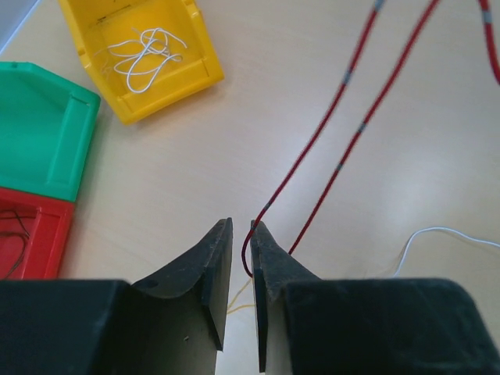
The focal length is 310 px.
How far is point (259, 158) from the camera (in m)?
0.323
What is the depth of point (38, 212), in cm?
28.1
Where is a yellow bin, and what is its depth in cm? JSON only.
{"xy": [101, 23], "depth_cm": 37.8}
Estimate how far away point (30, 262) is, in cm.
27.1
